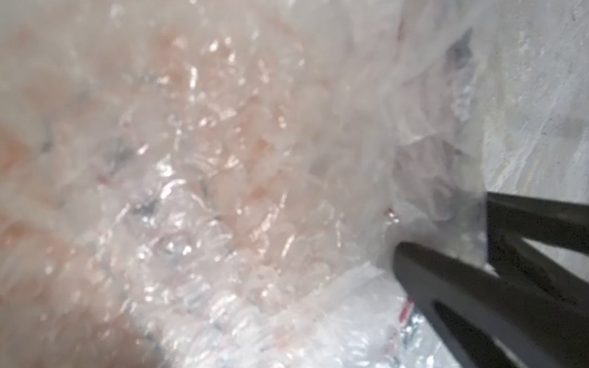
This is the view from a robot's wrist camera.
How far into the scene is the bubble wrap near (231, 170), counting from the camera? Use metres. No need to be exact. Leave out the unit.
0.08

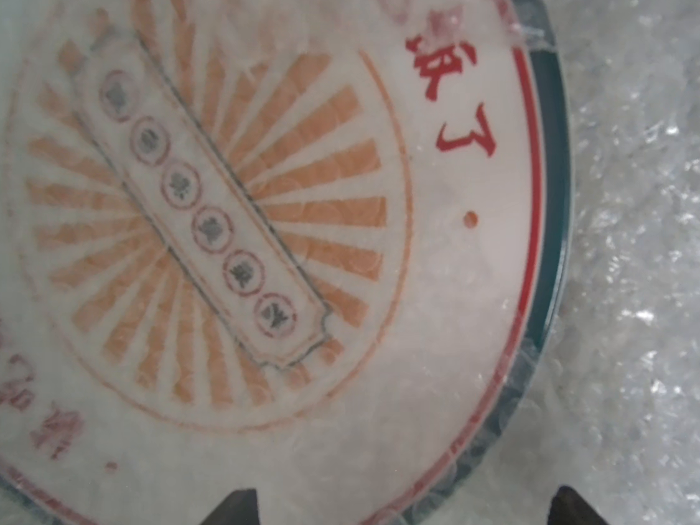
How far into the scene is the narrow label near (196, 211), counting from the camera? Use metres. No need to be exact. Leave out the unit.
0.11

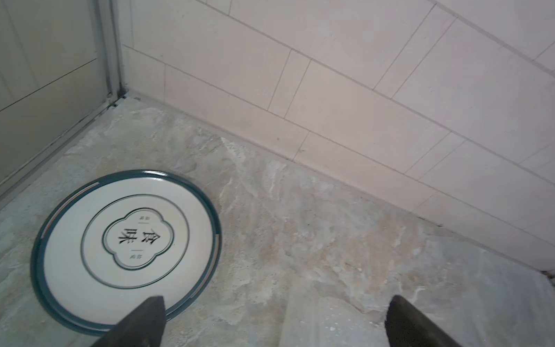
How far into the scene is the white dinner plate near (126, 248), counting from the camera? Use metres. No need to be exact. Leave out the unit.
0.28

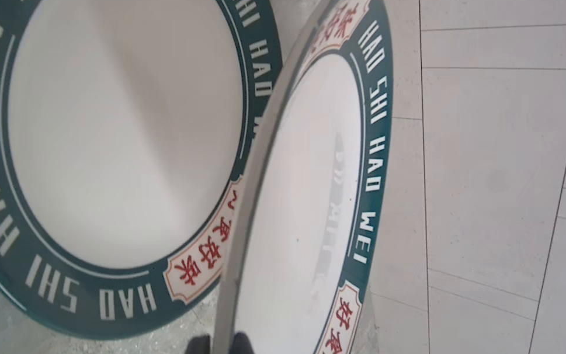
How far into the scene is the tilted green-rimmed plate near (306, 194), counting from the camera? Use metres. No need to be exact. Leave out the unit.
0.17

